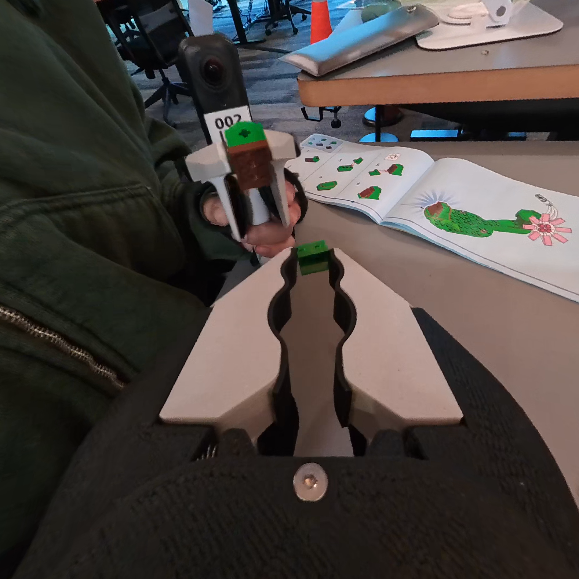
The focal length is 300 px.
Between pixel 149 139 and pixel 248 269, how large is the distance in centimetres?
16.5

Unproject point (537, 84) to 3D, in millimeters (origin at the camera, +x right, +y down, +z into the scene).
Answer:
(264, -219, 283)

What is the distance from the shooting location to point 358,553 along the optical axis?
0.044 metres

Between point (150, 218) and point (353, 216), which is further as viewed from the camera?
point (353, 216)

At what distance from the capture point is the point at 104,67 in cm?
24.2

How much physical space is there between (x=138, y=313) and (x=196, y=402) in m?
0.170

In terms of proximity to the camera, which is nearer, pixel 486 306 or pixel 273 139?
pixel 273 139

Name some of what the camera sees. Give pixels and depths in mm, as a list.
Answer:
- brown-and-green brick assembly (249, 163): 131 mm
- grey table (533, 363): 192 mm
- open instruction booklet (476, 214): 273 mm
- small green brick (313, 258): 137 mm
- dark green jacket (57, 229): 178 mm

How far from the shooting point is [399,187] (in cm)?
31.5

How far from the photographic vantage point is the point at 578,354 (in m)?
0.188

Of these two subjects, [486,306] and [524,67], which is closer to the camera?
[486,306]

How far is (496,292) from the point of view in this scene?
22.7 cm

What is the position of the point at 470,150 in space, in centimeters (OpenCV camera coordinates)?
(22.4, -17.2, 33.9)

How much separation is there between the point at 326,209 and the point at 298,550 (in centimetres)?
32.1

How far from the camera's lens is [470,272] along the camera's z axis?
244mm

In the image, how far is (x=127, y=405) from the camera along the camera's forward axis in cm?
7.1

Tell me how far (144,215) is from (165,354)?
0.202 m

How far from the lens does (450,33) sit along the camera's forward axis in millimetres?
364
